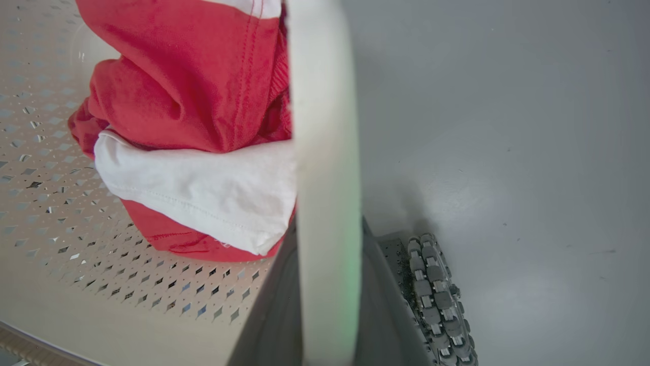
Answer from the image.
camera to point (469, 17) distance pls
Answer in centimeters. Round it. 33
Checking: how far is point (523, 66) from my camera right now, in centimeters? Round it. 34
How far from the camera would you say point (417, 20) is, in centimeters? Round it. 34
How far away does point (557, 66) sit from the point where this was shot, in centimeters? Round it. 33
